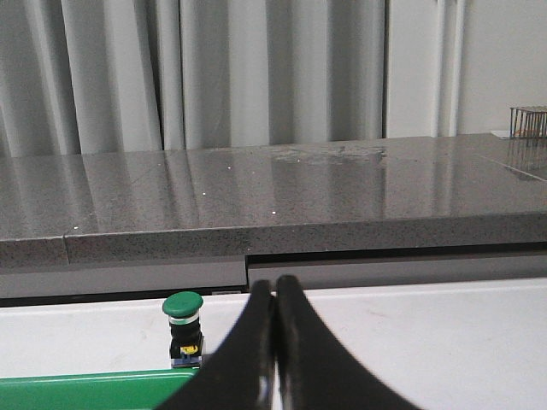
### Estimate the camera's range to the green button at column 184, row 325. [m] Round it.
0.40

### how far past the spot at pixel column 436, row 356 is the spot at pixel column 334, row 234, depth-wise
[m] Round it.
0.11

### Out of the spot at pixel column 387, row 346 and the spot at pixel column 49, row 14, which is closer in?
spot at pixel column 387, row 346

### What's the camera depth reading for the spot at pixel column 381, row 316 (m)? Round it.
0.50

